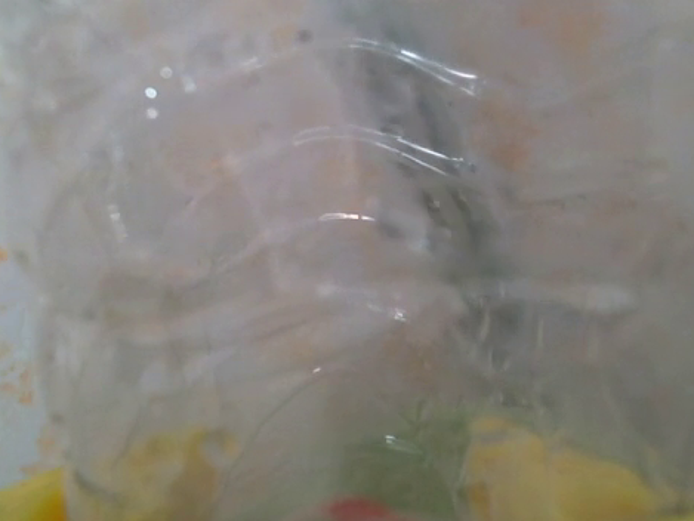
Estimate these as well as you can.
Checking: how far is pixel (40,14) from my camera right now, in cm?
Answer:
37.8 cm
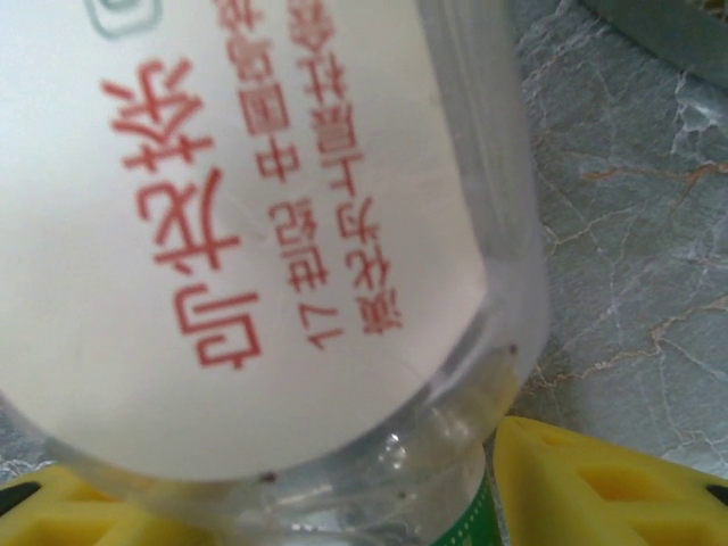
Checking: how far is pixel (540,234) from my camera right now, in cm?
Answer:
9.1 cm
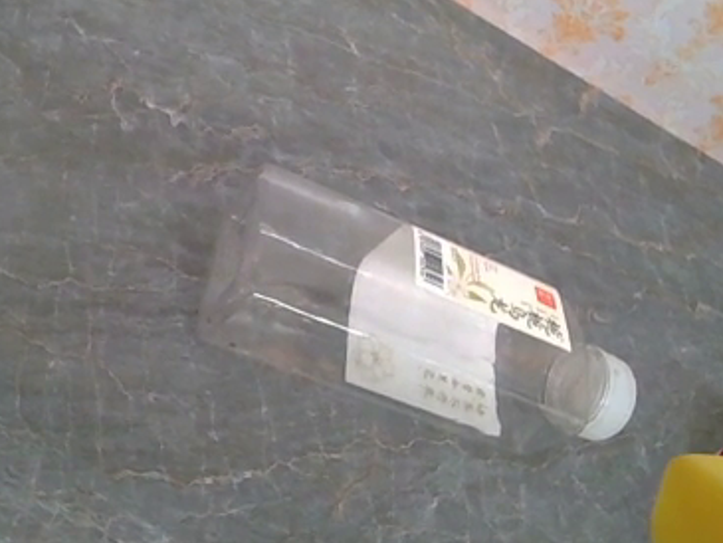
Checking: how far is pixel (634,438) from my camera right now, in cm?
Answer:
41.6 cm
